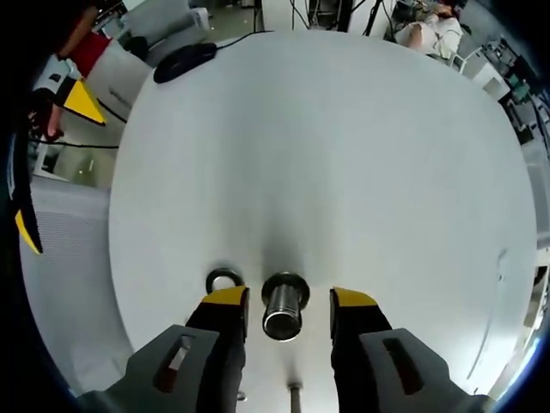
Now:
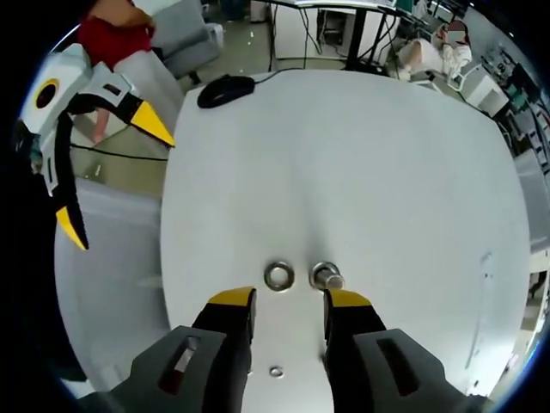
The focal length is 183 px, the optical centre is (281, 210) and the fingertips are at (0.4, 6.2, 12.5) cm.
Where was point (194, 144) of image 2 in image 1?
[146, 126]
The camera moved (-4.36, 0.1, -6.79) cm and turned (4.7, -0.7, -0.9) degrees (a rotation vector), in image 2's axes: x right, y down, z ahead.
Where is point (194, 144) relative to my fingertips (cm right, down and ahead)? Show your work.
Match in image 1: (146, 126)
Lens distortion: too large to triangulate
Estimated depth: about 25.9 cm
Right of the camera: about -14.0 cm
Down from the camera: about -10.7 cm
Offset = (right, down, depth) - fingertips = (-14.0, -10.7, 25.9) - (0.4, 6.2, 12.5) = (-14.4, -16.9, 13.4) cm
If I closed now, would that point be between the fingertips? no
